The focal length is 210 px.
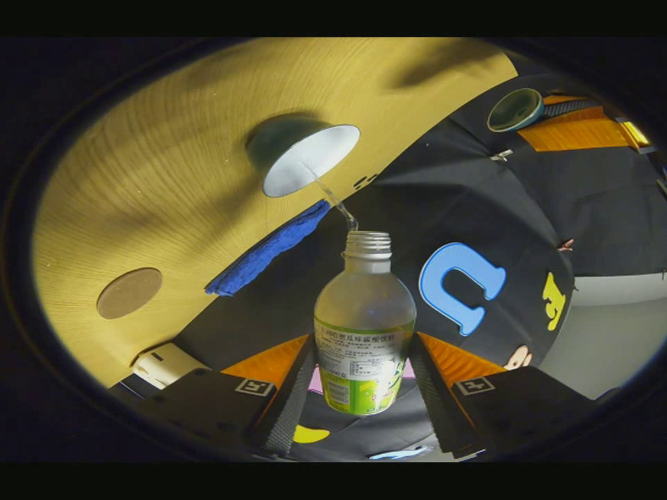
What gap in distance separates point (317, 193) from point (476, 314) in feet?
2.074

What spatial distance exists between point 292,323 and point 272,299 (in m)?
0.087

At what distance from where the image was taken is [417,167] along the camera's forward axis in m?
0.668

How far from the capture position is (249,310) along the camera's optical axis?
1.620 feet

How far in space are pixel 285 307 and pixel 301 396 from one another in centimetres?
44.3

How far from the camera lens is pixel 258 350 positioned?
1.474 feet

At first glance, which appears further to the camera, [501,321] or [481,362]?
[501,321]

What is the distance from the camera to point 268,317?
0.493m

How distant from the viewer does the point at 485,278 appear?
1.899 feet

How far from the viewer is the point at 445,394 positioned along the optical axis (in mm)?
57

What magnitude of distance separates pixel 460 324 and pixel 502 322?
0.272 metres

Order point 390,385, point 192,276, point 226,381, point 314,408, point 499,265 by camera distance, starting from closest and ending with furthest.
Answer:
point 226,381 < point 390,385 < point 192,276 < point 314,408 < point 499,265

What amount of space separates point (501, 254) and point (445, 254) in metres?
0.233

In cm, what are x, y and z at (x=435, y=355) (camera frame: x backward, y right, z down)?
(-9.4, 5.6, 6.8)

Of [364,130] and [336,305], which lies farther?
[364,130]

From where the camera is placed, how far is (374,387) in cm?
10.3

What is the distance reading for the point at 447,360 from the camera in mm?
87

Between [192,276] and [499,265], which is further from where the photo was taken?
[499,265]

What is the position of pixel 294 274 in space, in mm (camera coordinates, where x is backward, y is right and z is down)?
(-555, -106, 73)

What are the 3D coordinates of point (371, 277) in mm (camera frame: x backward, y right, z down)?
(-117, 21, 18)

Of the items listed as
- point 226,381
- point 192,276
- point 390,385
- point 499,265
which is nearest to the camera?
point 226,381

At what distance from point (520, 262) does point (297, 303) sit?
2.527 ft

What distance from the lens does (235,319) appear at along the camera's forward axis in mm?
478
